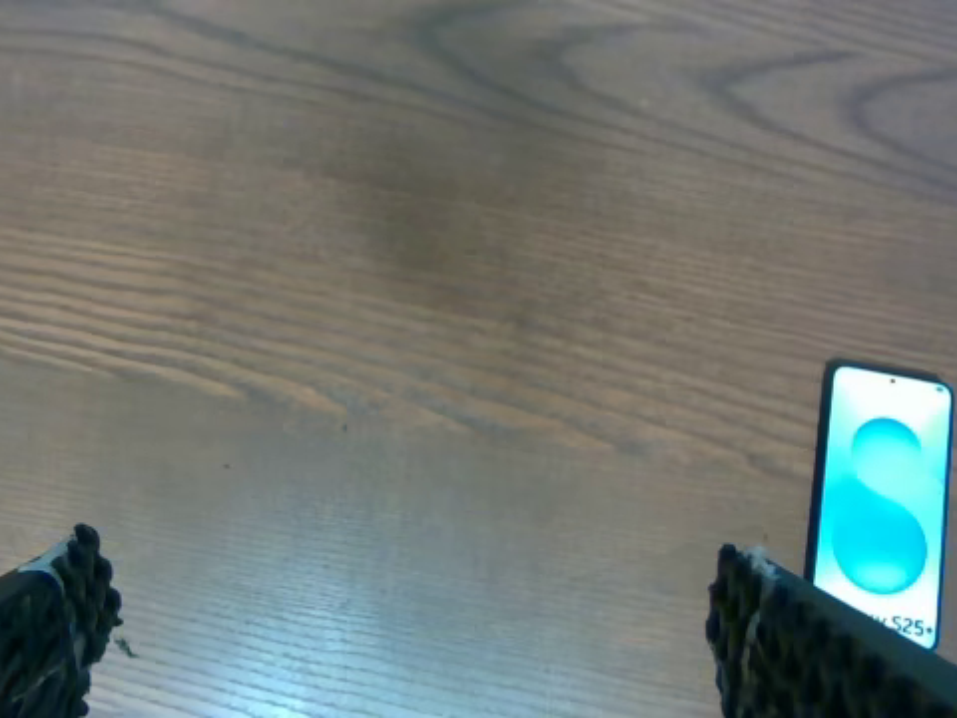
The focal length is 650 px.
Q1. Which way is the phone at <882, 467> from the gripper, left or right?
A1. Right.

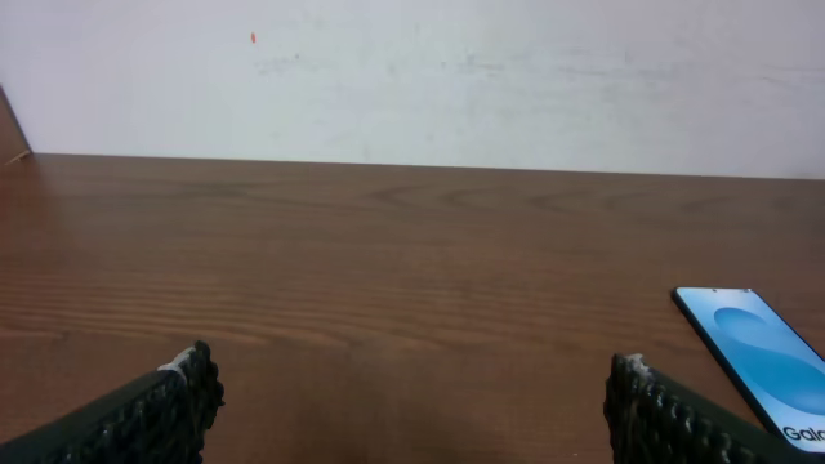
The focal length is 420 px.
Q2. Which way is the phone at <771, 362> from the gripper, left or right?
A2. Right.

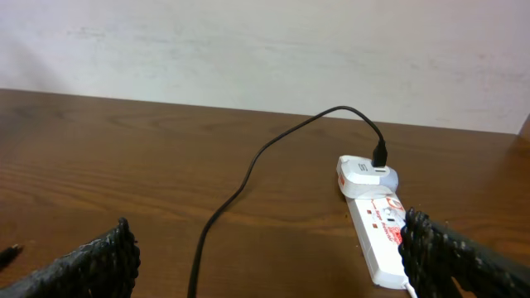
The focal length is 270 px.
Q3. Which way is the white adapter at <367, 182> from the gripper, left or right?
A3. Right.

